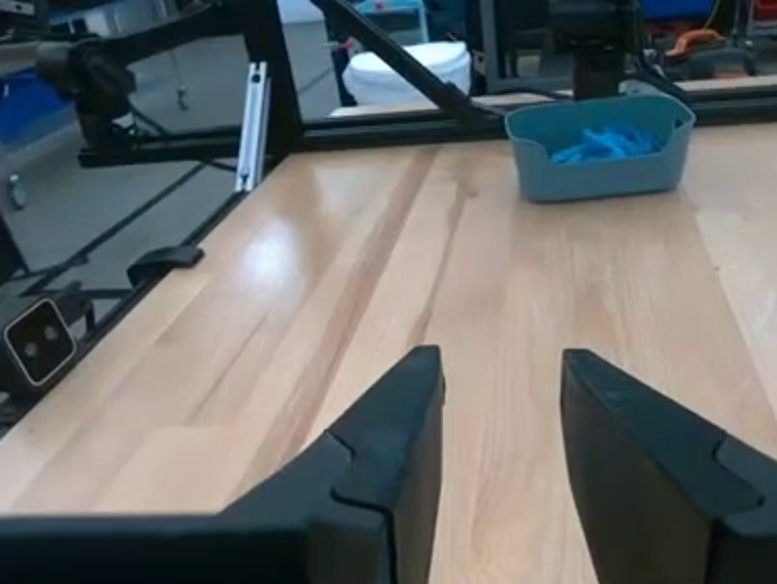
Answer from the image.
<question>For a two-finger grasp, how wide is the blue basket?</question>
<answer>About 14.3cm</answer>
